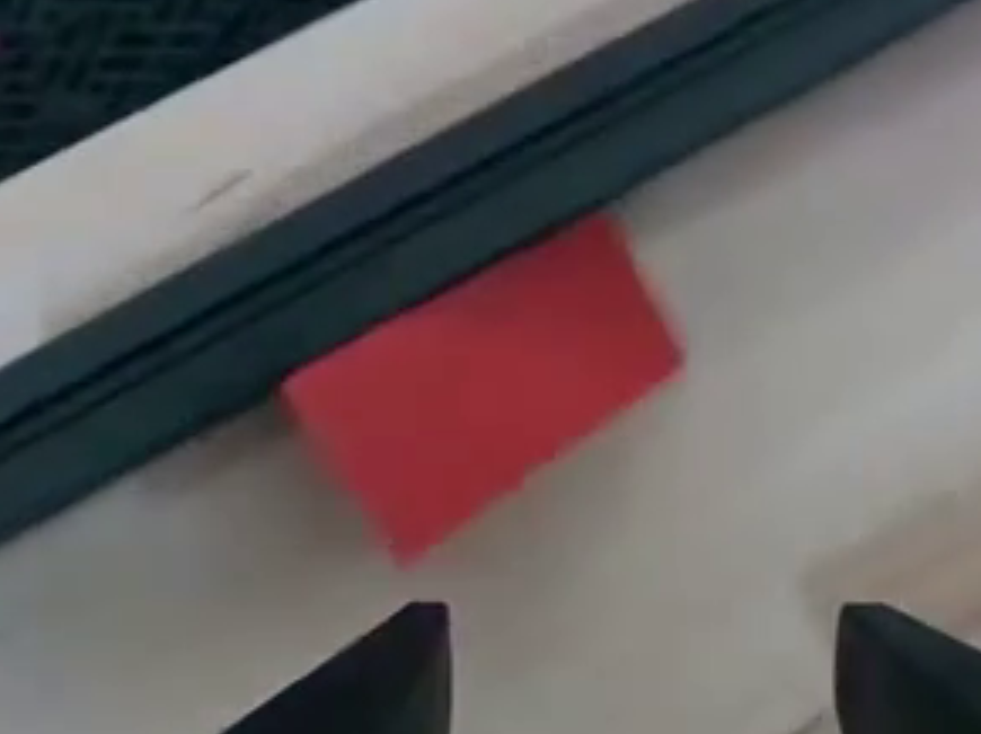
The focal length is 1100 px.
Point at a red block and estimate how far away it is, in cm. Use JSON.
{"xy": [505, 367], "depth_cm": 16.3}
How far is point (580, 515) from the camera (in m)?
0.182
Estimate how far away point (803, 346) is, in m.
0.190
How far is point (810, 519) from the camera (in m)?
0.191
